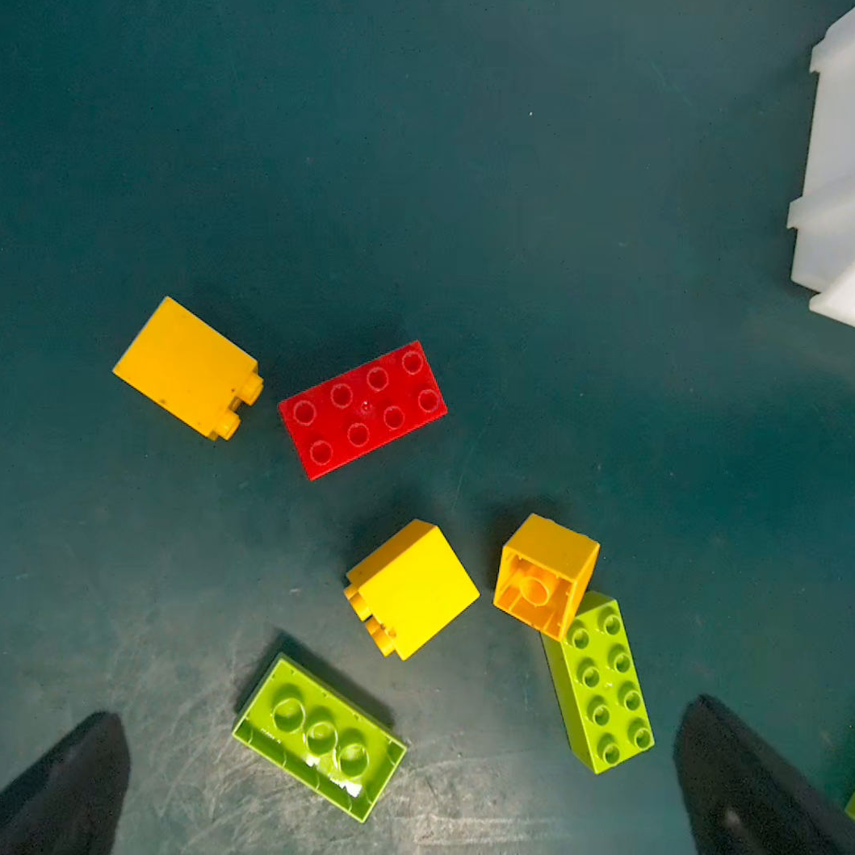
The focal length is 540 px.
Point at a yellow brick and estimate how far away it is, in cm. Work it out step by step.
Position in the image: (183, 369)
Edges: (167, 410), (220, 334)
Span in pixels = √((220 - 167)² + (410 - 334)²) = 93 px
Real span ≈ 3.1 cm
Distance = focal length × real span / span in pixels = 540 × 3.1 / 93 = 18.0 cm
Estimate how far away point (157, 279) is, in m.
0.222
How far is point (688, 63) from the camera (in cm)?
29.0
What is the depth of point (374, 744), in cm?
22.1
